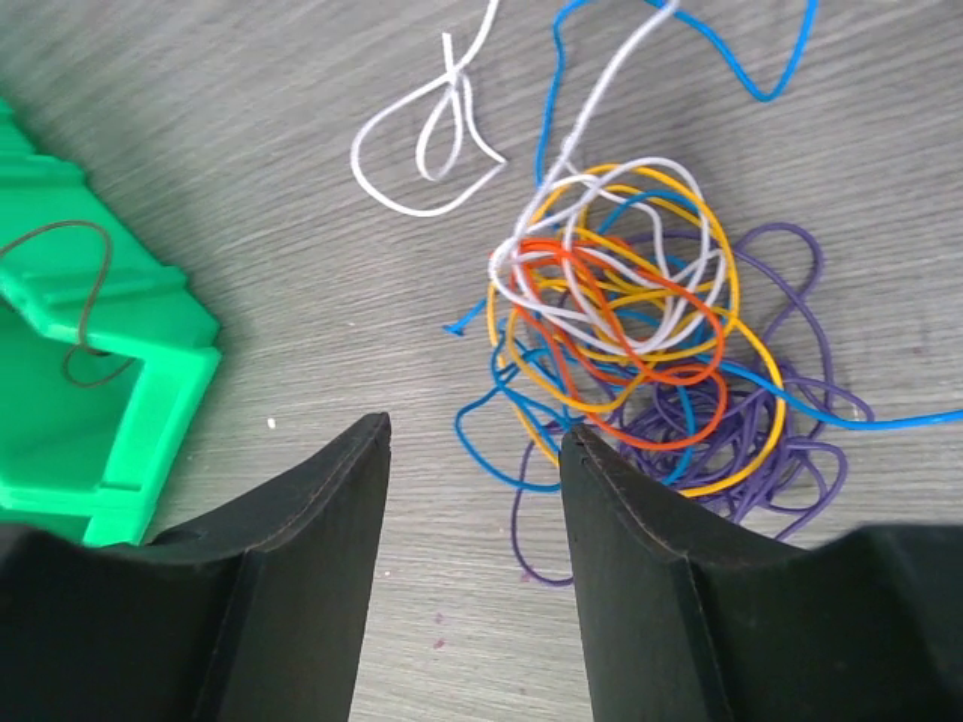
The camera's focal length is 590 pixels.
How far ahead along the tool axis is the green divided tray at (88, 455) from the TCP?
approximately 8.2 cm

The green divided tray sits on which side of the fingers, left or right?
left

